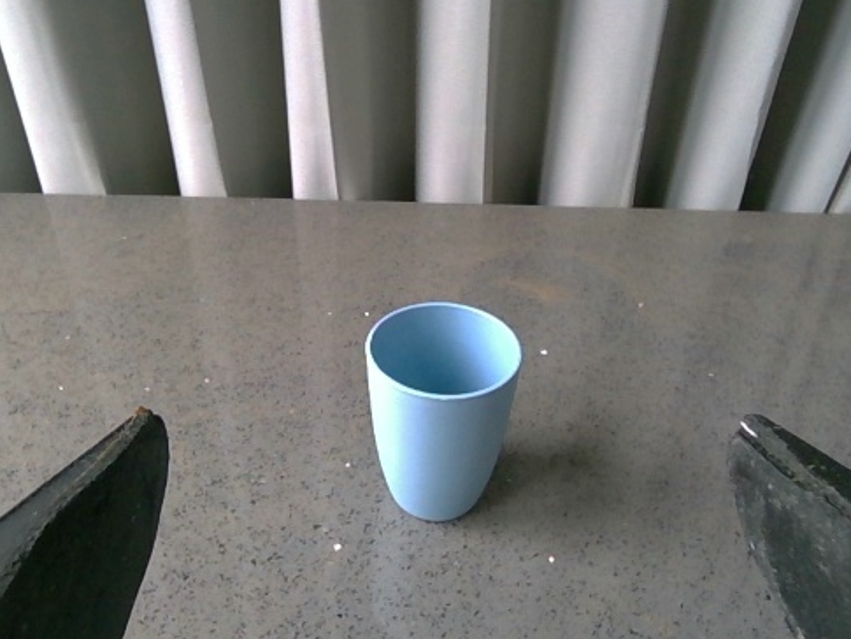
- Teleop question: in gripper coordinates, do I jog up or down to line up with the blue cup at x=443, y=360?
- down
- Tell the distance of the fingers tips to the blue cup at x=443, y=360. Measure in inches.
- 11.6 in
